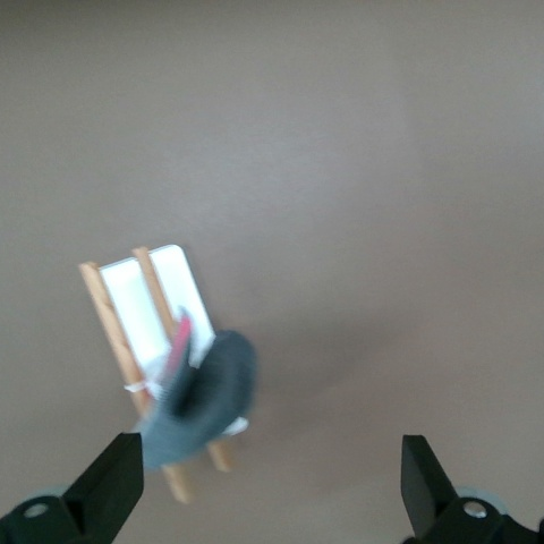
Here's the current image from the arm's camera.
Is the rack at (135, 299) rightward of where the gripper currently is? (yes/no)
no
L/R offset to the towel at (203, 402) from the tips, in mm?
left: 72 millimeters
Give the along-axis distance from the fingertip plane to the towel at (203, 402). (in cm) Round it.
19 centimeters
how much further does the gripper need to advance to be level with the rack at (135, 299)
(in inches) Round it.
14 inches
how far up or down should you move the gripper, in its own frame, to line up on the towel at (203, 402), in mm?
down: 59 millimeters
